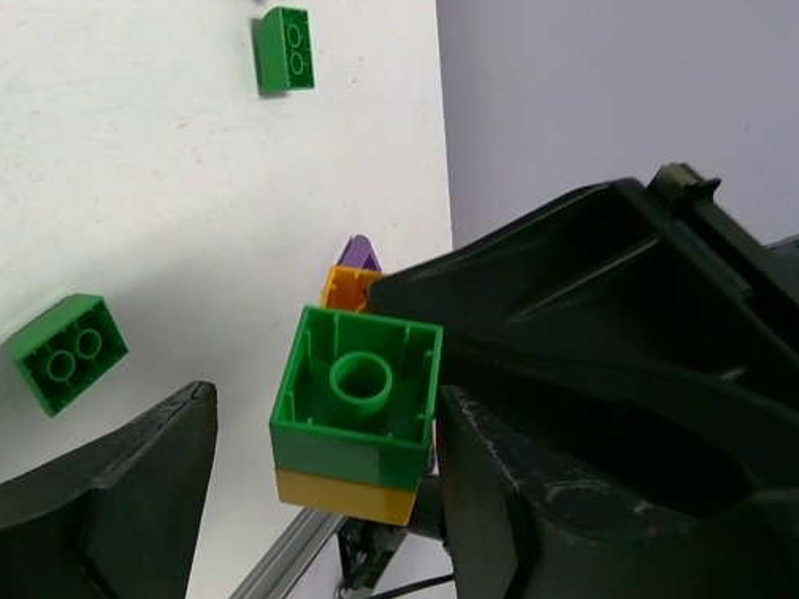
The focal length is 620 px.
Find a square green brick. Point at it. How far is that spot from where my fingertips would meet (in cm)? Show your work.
Where the fingertips would meet: pixel (324, 397), depth ≈ 14.9 cm
Square green brick: pixel (282, 37), depth ≈ 37.1 cm
Forward = object depth - fingertip depth = 37.1 - 14.9 = 22.2 cm
Right of the fingertips ≈ -3.3 cm
Down from the fingertips ≈ -19.1 cm
Total distance = √(forward² + right² + down²) = √(22.2² + (-3.3)² + (-19.1)²) = 29.5 cm
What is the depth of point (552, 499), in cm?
7.9
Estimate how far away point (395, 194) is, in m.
0.58
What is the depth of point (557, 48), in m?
0.65
